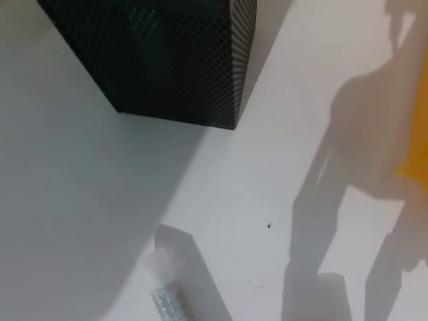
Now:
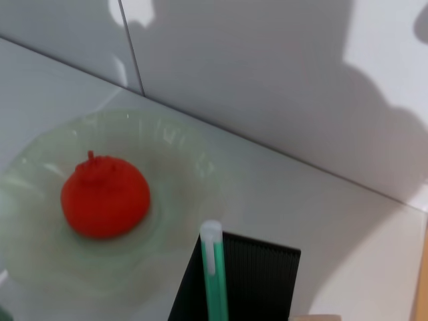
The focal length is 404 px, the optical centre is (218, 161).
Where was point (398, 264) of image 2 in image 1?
out of view
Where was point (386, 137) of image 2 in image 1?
out of view
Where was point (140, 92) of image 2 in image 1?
out of view
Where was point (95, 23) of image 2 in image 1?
out of view
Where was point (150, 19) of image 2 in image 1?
out of view
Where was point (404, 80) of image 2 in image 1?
out of view
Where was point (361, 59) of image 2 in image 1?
out of view
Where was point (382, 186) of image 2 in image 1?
out of view
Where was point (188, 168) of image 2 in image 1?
out of view
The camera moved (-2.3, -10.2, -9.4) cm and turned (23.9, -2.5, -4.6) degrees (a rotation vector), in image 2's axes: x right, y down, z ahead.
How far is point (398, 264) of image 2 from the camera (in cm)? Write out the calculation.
Match in image 1: out of view, so can't triangulate
Depth by eye: about 37.7 cm
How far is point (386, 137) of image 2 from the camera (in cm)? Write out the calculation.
Match in image 1: out of view, so can't triangulate
Depth by eye: about 38.1 cm
